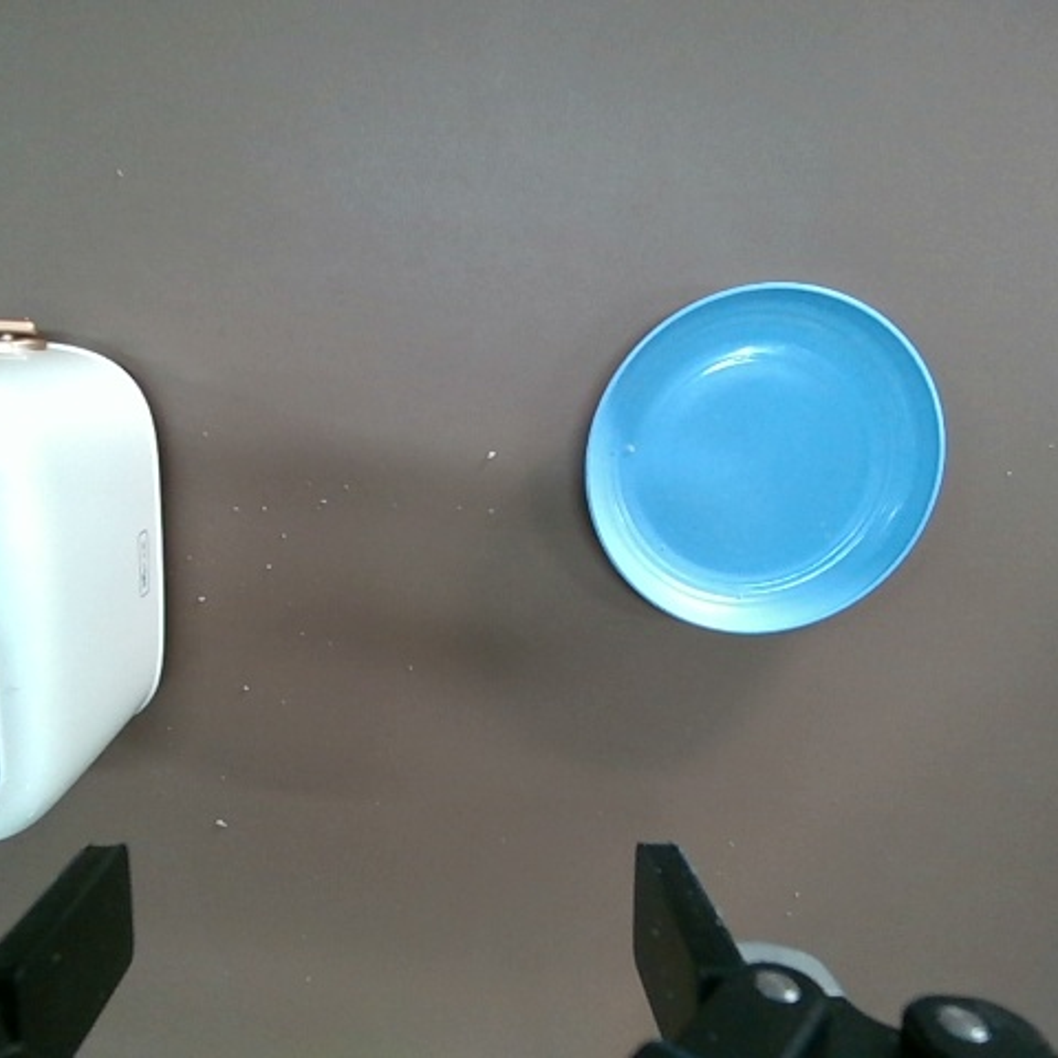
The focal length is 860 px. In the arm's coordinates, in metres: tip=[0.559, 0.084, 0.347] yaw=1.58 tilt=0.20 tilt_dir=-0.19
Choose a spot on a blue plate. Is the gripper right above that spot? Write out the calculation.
Blue plate: at (768, 439)
Where the gripper would land: (444, 474)
Gap right in the image: about 0.186 m
Gap up in the image: about 0.019 m
Image right, in the arm's axes = (cos(yaw), sin(yaw)) = (cos(1.58), sin(1.58)) = (-0.009, 1.000)
Image up, in the arm's axes = (-sin(yaw), cos(yaw)) = (-1.000, -0.009)
Move = gap right * image right + gap up * image up = 0.186 * (-0.009, 1.000) + 0.019 * (-1.000, -0.009) = (-0.021, 0.186) m
New position = tip + move = (0.559, 0.084) + (-0.021, 0.186) = (0.538, 0.270) m
Length of the move = sqrt((-0.021)^2 + 0.186^2) = 0.187 m
Lined up (within 0.02 m)? 0.187 >= 0.02, so no
